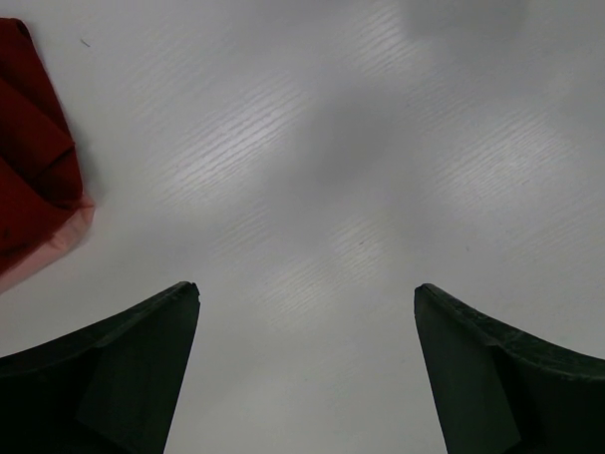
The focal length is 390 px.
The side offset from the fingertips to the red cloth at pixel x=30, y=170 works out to 17.5 centimeters to the left.
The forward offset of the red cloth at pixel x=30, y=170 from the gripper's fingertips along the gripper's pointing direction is 10.6 centimeters.
